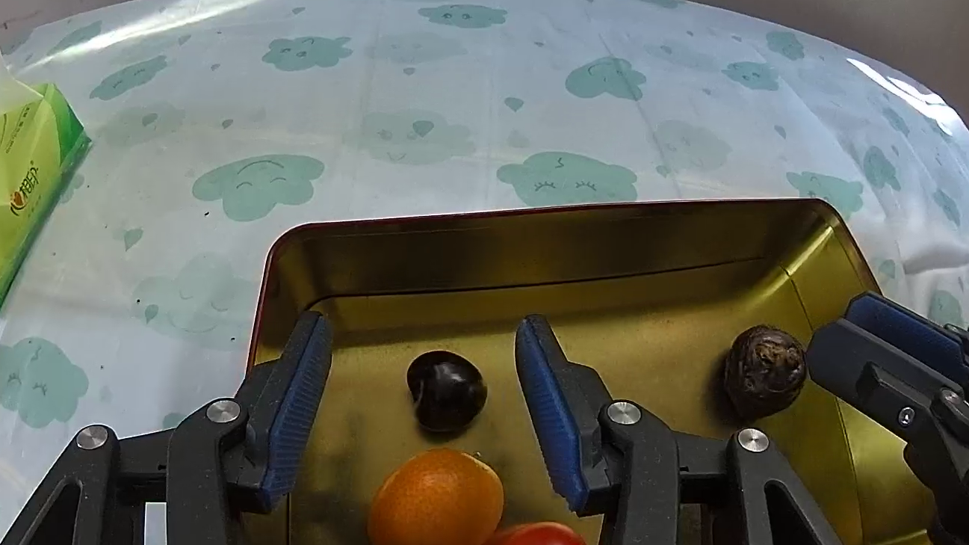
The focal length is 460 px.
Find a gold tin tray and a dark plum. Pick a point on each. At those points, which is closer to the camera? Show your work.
Gold tin tray: pixel (569, 251), depth ~ 16.0 cm
Dark plum: pixel (446, 389), depth ~ 13.5 cm
Depths: 13.5 < 16.0
Closer: dark plum
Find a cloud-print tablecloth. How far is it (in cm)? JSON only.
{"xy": [420, 102], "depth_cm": 26.2}
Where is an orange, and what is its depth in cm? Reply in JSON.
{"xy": [436, 510], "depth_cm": 10.1}
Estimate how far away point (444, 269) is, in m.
0.162
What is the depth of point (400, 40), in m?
0.309
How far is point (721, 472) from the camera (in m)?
0.060
